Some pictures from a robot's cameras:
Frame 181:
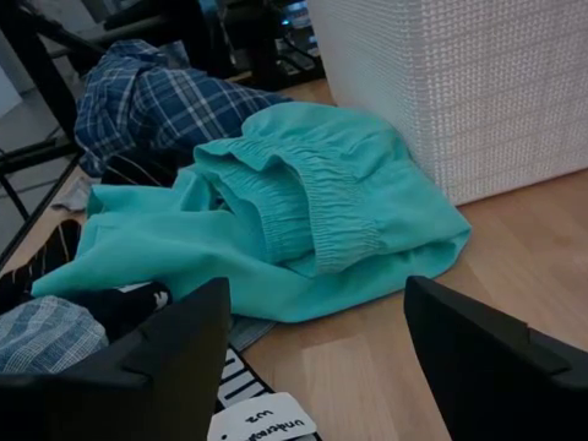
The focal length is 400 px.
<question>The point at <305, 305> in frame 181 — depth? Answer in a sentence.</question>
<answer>The distance from the camera to the point at <305, 305> in frame 181 is 28.1 cm.</answer>
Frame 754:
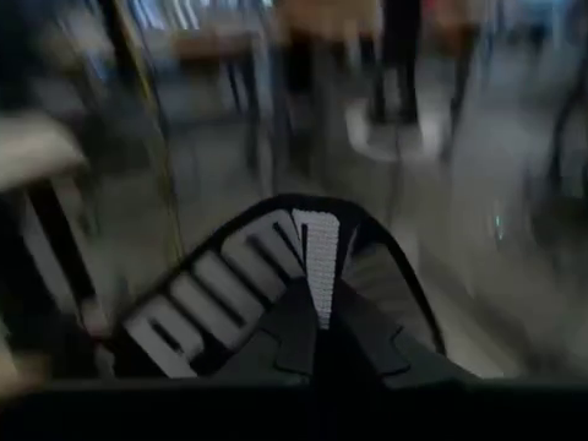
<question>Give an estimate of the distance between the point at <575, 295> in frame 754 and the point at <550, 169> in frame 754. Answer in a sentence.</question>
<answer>The straight-line distance between the point at <575, 295> in frame 754 and the point at <550, 169> in frame 754 is 108.4 cm.</answer>
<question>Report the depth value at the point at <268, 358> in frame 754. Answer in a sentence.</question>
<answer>The distance between the lens and the point at <268, 358> in frame 754 is 6.2 cm.</answer>
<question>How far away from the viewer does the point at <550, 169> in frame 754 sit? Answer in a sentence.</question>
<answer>The depth of the point at <550, 169> in frame 754 is 244.8 cm.</answer>
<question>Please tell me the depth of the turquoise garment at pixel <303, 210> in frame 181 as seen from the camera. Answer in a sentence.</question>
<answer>The z-distance from the camera to the turquoise garment at pixel <303, 210> in frame 181 is 28.1 cm.</answer>
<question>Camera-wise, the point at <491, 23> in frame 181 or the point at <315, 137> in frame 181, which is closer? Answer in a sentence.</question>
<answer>The point at <491, 23> in frame 181 and the point at <315, 137> in frame 181 differ in depth, and the closer of them is the point at <491, 23> in frame 181.</answer>
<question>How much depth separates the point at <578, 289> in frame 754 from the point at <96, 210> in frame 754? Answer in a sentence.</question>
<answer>The distance from the camera to the point at <96, 210> in frame 754 exceeds that to the point at <578, 289> in frame 754 by 58.0 cm.</answer>
